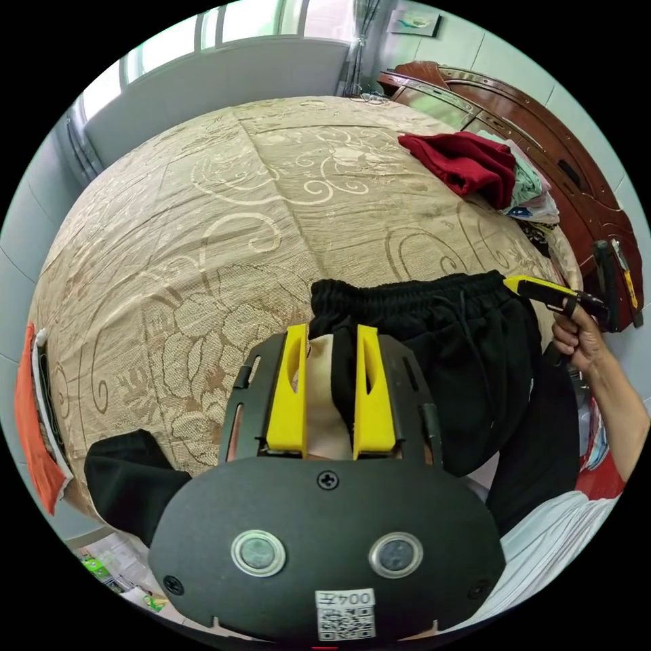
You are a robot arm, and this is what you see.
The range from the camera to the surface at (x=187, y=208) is 10.2 in.
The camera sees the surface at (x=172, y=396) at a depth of 6.8 in.
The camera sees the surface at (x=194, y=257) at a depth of 9.0 in.
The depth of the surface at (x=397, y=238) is 10.8 in.
